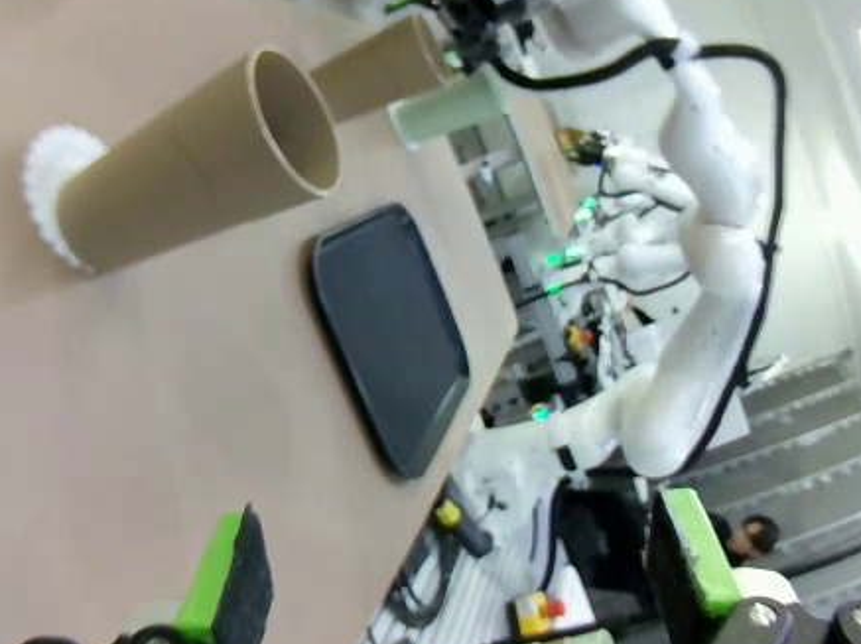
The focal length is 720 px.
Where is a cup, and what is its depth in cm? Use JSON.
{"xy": [241, 152], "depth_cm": 33.8}
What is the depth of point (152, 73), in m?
0.54
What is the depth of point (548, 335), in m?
2.55
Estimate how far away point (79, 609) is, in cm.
31.4
